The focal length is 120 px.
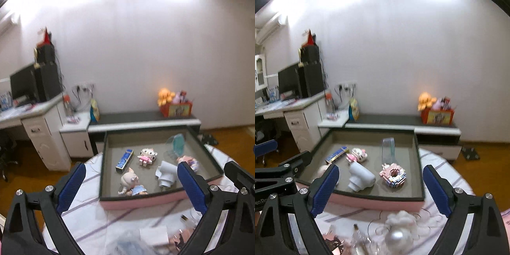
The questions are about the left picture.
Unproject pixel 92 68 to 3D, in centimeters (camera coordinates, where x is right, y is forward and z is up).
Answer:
(-36.4, 111.6, 61.1)

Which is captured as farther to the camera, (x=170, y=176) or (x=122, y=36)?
(x=122, y=36)

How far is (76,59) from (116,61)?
17.24 inches

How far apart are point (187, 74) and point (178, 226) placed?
143.4 cm

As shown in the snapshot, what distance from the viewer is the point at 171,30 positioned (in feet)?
3.03

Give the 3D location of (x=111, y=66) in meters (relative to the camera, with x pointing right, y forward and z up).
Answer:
(-0.168, 1.119, 0.627)

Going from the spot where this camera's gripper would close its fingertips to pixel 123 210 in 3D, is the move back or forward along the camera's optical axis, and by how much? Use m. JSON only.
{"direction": "forward", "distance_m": 0.076}

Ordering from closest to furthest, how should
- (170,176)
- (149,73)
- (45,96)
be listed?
(170,176), (45,96), (149,73)

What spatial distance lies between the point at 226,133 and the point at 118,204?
2147mm

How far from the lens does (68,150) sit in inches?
45.76

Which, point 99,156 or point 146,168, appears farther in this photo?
point 99,156

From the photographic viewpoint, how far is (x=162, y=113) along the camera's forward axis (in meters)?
1.31

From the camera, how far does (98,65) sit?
1103 mm

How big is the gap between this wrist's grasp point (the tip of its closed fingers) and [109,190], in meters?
0.16

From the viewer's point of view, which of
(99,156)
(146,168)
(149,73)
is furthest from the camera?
(149,73)

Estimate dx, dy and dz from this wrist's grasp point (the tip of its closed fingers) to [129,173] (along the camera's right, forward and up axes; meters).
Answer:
(0.002, 0.117, -0.062)

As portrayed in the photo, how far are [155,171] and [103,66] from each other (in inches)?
45.39

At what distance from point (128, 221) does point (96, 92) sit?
1.25m

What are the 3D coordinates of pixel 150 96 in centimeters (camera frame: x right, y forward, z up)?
(25.6, 130.4, 35.0)

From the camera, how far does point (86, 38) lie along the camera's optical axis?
94.3 centimetres

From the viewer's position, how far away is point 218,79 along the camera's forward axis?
1.20m

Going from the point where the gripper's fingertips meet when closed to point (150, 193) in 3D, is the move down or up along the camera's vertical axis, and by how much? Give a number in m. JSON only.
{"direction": "down", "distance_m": 0.080}

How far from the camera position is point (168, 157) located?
0.33 meters

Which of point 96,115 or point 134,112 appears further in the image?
point 134,112

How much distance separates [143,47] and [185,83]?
63.6cm

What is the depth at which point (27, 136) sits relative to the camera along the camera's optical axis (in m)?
1.51

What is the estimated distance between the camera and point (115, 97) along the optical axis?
129.4cm
